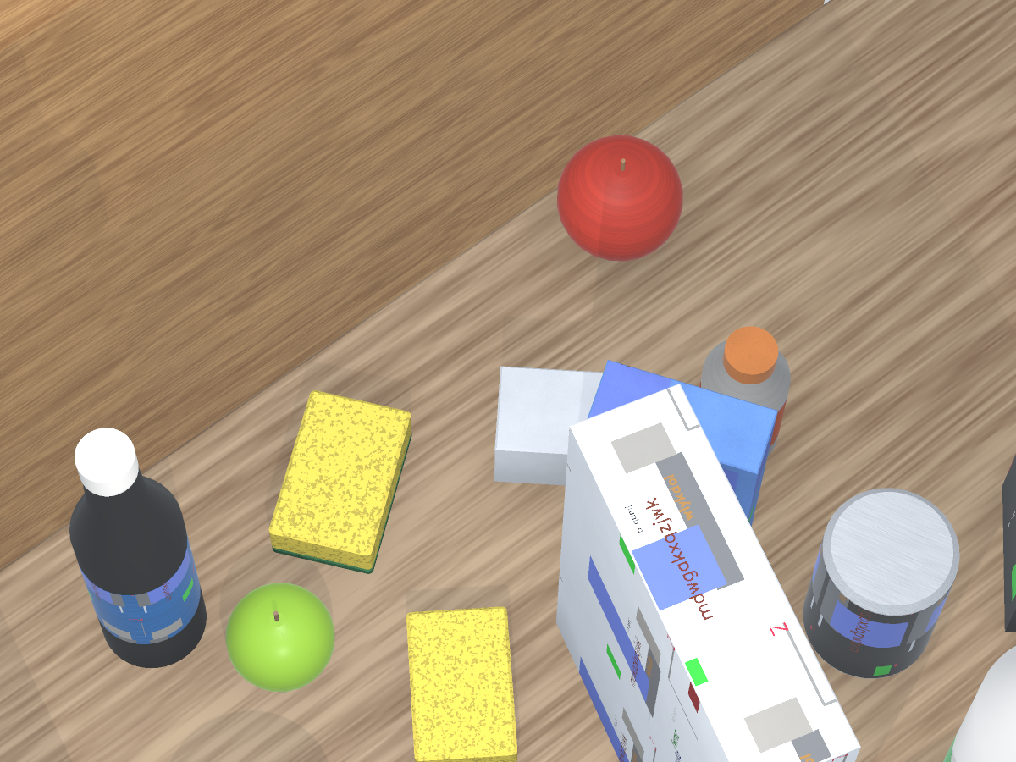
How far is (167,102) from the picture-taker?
78.79 inches

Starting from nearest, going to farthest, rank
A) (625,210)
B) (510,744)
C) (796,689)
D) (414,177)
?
(796,689) → (510,744) → (625,210) → (414,177)

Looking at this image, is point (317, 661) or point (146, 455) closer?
point (317, 661)

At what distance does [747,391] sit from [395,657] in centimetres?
25.1

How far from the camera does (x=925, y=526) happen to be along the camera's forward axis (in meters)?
1.500

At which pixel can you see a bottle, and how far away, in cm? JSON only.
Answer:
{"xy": [135, 555], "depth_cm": 144.1}

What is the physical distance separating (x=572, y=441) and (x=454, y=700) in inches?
9.79

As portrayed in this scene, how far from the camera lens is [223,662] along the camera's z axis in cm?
157.9

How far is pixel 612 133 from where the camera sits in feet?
8.447

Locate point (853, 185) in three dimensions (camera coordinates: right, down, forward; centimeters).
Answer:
(21.4, -12.1, 171.6)

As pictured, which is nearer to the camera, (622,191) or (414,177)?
(622,191)

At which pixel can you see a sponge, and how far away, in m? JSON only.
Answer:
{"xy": [340, 482], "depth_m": 1.594}

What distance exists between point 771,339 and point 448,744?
0.288 meters

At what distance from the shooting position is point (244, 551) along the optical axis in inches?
63.32

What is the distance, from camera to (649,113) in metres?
2.596

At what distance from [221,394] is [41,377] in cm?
27.5

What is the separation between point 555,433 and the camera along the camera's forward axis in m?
1.590

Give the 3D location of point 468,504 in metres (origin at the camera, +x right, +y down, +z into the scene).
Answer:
(-0.023, 0.072, 1.622)

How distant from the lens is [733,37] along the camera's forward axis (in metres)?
2.591
